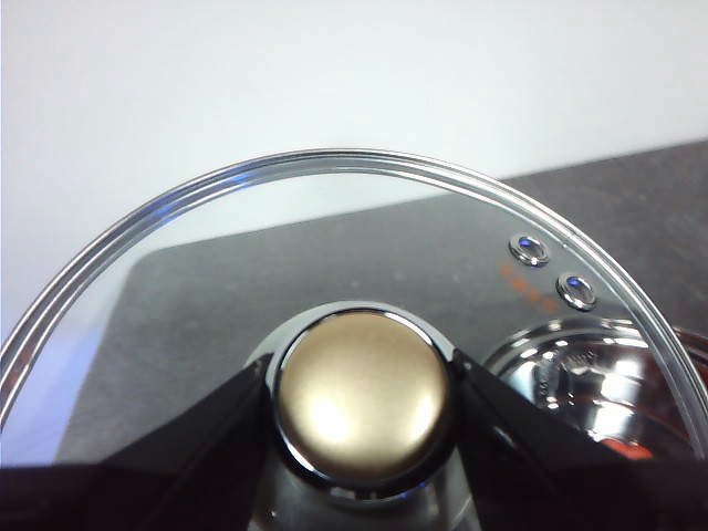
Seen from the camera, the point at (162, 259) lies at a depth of 0.86 m.
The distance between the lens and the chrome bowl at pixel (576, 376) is 0.41 m.
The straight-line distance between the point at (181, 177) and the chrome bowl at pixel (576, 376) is 0.64 m.
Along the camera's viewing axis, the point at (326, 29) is 0.71 m out.
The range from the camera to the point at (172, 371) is 0.65 m.
